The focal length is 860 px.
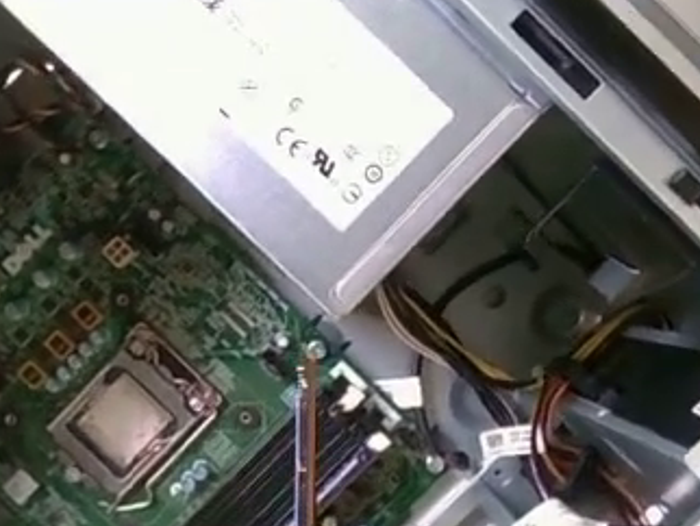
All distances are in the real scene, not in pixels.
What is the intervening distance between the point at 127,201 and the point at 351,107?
0.168m

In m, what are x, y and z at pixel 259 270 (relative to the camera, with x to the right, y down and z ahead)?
(-0.040, 0.004, 0.377)

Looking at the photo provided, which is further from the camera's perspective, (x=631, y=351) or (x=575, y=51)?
(x=631, y=351)

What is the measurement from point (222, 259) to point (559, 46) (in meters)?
0.187

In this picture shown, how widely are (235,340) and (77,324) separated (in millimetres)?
71

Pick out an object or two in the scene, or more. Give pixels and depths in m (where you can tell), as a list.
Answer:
- ram (305,483)
- processor (125,420): 0.364 m

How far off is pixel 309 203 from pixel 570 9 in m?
0.079

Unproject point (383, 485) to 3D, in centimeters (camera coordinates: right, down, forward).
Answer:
(1.5, 9.8, 37.7)

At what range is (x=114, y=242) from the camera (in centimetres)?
36.0

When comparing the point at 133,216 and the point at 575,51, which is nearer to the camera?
the point at 575,51

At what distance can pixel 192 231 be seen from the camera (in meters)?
0.373

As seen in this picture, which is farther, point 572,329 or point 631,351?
point 572,329

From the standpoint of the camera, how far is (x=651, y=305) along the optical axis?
361 mm

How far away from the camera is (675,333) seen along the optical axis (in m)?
0.314

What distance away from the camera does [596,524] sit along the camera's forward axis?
27.0cm

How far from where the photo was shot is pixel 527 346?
392 mm

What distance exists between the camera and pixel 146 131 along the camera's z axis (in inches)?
9.08

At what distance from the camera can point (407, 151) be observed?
9.27 inches
